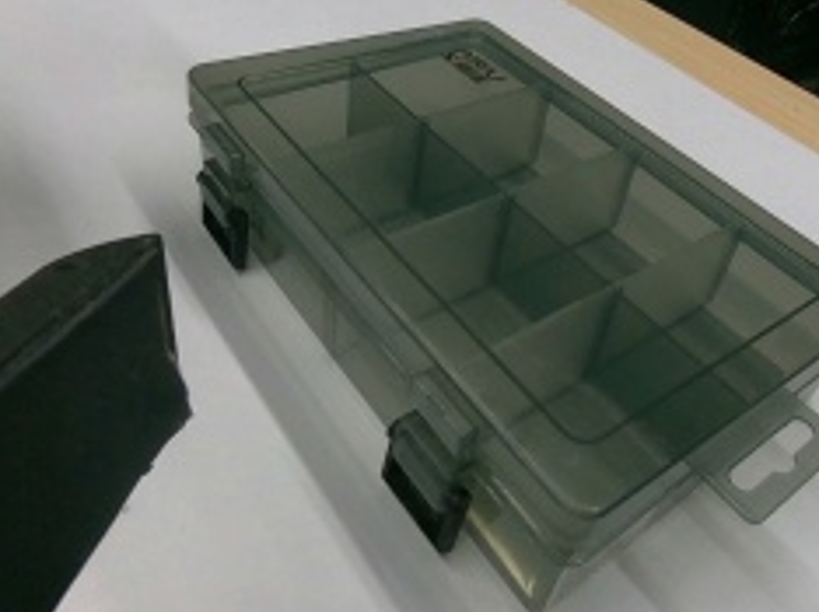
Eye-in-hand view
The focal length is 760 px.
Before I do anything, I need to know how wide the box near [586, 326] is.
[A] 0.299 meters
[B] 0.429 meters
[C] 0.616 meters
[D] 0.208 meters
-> D
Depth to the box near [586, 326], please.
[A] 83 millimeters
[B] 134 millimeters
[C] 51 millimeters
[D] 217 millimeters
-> D
